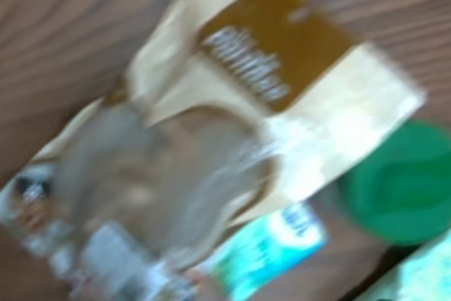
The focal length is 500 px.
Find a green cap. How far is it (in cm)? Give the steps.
Pixel: (403, 189)
Endpoints: (377, 148), (447, 230)
Span in the image = √((447 − 377)² + (230 − 148)²) = 108 px
True span ≈ 5.8 cm
Distance = focal length × true span / span in the image = 500 × 5.8 / 108 = 26.9 cm
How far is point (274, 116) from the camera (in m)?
0.260
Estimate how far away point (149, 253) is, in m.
0.275
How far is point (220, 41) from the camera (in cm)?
27.8
